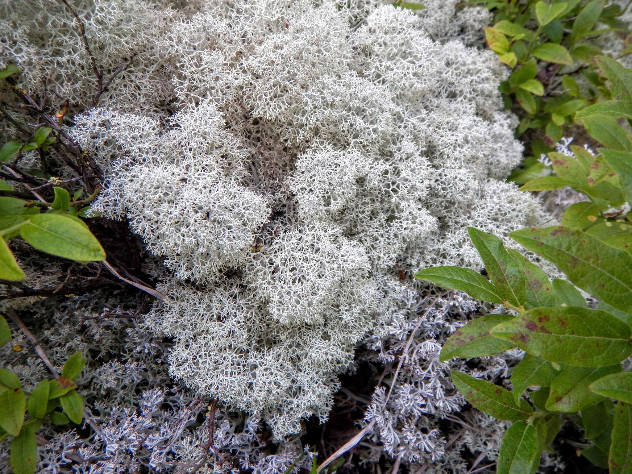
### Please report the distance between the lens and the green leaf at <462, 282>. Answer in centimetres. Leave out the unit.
14.4

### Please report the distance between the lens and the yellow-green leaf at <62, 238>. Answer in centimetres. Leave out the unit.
12.5

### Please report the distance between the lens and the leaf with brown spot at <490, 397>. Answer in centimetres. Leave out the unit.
14.5

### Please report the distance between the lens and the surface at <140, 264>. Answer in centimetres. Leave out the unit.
20.8

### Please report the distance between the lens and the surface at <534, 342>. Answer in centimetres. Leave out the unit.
11.4

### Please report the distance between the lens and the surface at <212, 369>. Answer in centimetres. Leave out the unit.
19.0

